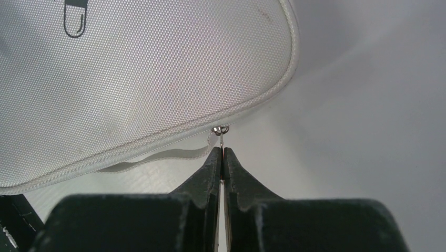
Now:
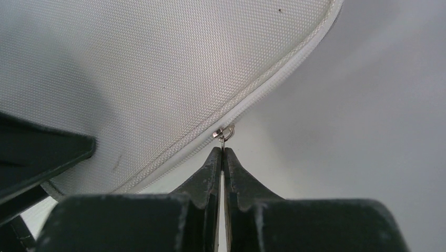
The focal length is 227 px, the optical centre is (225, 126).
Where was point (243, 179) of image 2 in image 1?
on the gripper
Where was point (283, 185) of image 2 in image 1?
[262, 145]
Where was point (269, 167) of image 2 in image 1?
[248, 130]
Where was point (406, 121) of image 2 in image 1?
[368, 80]
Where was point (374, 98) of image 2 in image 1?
[339, 61]
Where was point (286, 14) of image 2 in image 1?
out of view
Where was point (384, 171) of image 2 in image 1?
[351, 127]
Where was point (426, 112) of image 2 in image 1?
[386, 71]
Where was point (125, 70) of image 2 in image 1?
[107, 36]
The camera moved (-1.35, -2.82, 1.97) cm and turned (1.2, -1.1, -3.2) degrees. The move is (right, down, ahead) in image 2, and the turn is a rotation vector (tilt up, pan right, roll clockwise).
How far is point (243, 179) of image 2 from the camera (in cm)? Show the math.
Match in image 1: it moves with the camera, so can't triangulate
Depth by eye ≈ 9.1 cm
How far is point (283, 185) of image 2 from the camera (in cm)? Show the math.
Match in image 1: (262, 145)
Lens distortion: small
With the camera's turn undone = (262, 145) rotated by (-1.2, 1.1, 3.2) degrees = (265, 152)
Parallax in y = 152 − 185 = -33 px
Pixels from centre = 152 − 126 = 26 px
Depth = (focal length × move down − pixels from centre × move ahead) / parallax = (227 × (-2.82) − 26 × 1.97) / (-33) = (-640.14 − 51.22) / (-33) = -691.36 / (-33) = 21.0 cm
